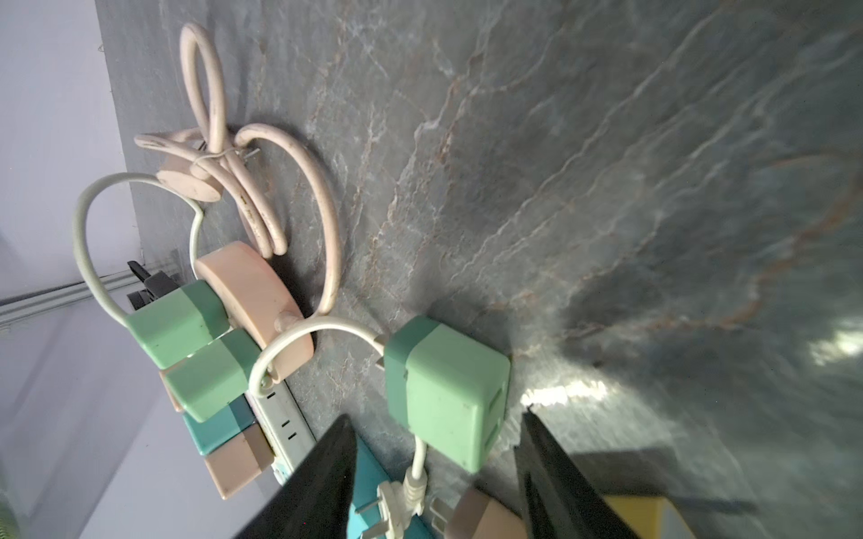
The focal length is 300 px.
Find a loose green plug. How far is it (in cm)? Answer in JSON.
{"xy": [448, 391], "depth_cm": 10.5}
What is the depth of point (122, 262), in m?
0.690
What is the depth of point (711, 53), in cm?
6.1
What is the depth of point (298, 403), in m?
0.305
